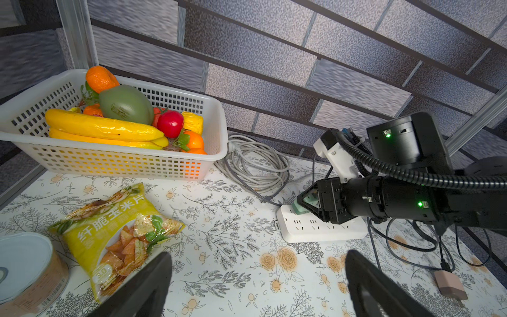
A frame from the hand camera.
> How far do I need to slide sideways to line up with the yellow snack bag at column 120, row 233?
Roughly 19.4 cm left.
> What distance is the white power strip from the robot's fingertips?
About 34.5 cm.
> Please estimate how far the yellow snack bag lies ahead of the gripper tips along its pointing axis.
Looks like 12.0 cm.
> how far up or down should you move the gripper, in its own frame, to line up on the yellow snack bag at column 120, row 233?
You'd move 11.8 cm down.
